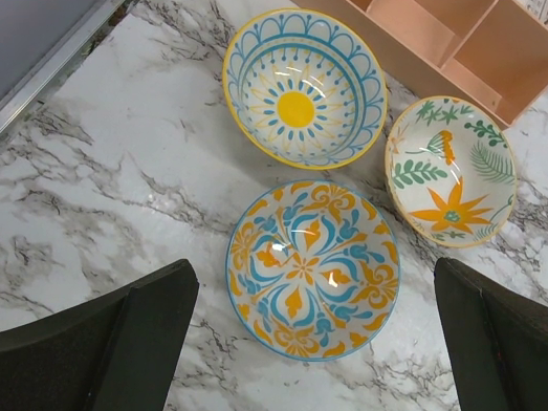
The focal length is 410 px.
Side of the gripper the blue-and-yellow sun bowl near (298,87) is on (as seen in the image): left
The vertical direction in the picture that takes the orange-and-blue bowl near (313,269) to the blue-and-yellow sun bowl near (298,87) is up.
